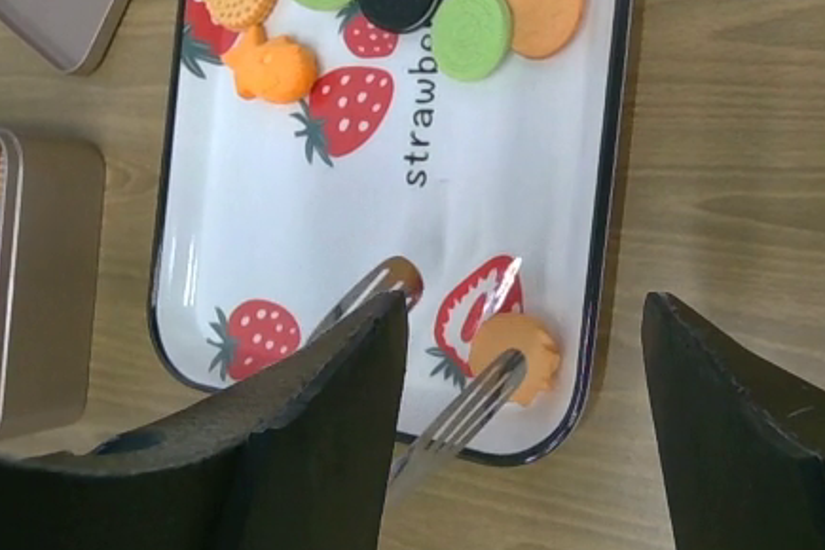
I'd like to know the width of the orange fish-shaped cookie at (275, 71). roughly 0.034m
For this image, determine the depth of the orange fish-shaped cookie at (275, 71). roughly 0.387m
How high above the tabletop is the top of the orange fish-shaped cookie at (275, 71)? roughly 0.017m
